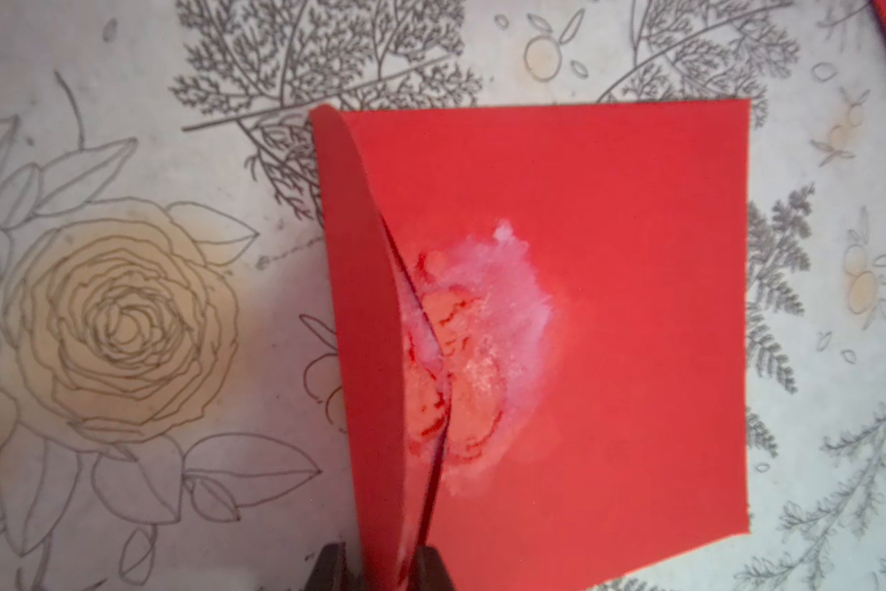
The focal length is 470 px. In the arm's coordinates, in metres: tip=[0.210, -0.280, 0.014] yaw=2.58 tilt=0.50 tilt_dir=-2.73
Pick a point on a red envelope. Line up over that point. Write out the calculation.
Red envelope: at (535, 237)
Spot straight below the gripper: (392, 561)
Gap right in the image ≈ 0.034 m
Gap up in the image ≈ 0.061 m
Image right, in the arm's axes = (cos(yaw), sin(yaw)) = (cos(2.58), sin(2.58)) = (-0.846, 0.533)
Image up, in the arm's axes = (-sin(yaw), cos(yaw)) = (-0.533, -0.846)
Move = gap right · image right + gap up · image up = 0.034 · (-0.846, 0.533) + 0.061 · (-0.533, -0.846) = (-0.061, -0.033) m
Target = tip + move = (0.210, -0.280) + (-0.061, -0.033) = (0.149, -0.313) m
Length of the move = √((-0.061)² + (-0.033)²) = 0.069 m
Lined up already (within 0.02 m)? 0.069 ≥ 0.02, so no
